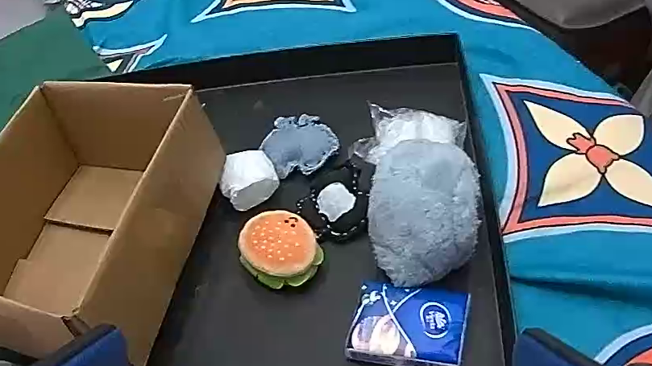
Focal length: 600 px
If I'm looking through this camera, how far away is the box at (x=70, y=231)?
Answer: 18.3 inches
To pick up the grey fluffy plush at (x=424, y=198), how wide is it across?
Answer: 2.7 inches
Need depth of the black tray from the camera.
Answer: 15.1 inches
